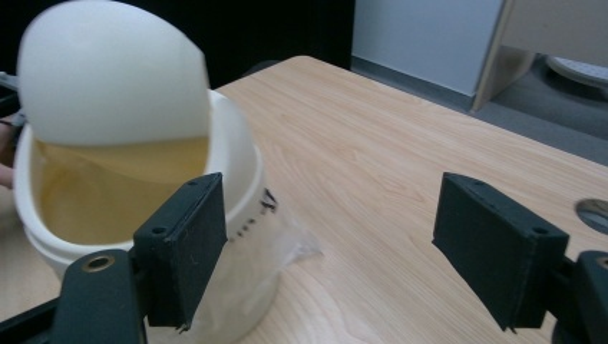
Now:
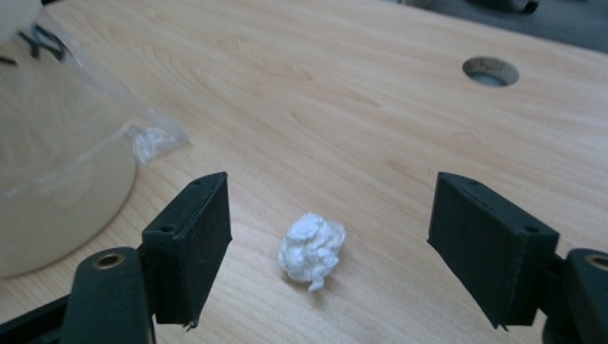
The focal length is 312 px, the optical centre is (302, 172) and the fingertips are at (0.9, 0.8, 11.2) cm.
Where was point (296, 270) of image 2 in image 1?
out of view
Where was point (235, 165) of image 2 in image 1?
[361, 282]
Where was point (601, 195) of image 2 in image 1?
out of view
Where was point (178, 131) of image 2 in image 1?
[311, 239]
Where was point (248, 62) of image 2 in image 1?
[365, 174]
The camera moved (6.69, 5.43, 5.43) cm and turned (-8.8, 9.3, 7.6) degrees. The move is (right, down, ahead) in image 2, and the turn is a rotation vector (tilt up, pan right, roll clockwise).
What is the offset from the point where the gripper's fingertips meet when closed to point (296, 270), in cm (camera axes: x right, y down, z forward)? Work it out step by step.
Match in image 1: out of view, so can't triangulate
Estimated depth ≈ 16.8 cm
Right of the camera = (x - centre x) · depth / focal length = (296 - 302) · 16.8 / 312 = -0.3 cm
Down from the camera = (y - centre y) · depth / focal length = (270 - 172) · 16.8 / 312 = 5.3 cm
From the fingertips = (right, down, depth) - fingertips = (-0.3, 5.3, 16.8) - (0.9, 0.8, 11.2) = (-1.2, 4.5, 5.6) cm
Between the fingers? no
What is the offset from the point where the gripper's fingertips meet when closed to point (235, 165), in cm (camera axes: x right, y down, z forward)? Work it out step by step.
Match in image 1: (361, 282)
Lens distortion: small
With the camera's turn undone = (361, 282) rotated by (8.8, -9.3, -7.6) degrees = (319, 224)
Disparity in x = 319 - 235 = 84 px
Pixels from centre = 319 - 302 = 17 px
Depth = (focal length · move right - pixels from centre · move ahead) / disparity = (312 · 6.69 - 17 · 5.43) / 84 = (2087.28 - 92.31) / 84 = 1994.97 / 84 = 23.7 cm
Right of the camera = (x - centre x) · depth / focal length = (235 - 302) · 23.7 / 312 = -5.1 cm
Down from the camera = (y - centre y) · depth / focal length = (165 - 172) · 23.7 / 312 = -0.5 cm
From the fingertips = (right, down, depth) - fingertips = (-5.1, -0.5, 23.7) - (0.9, 0.8, 11.2) = (-6.0, -1.3, 12.5) cm
Between the fingers? no
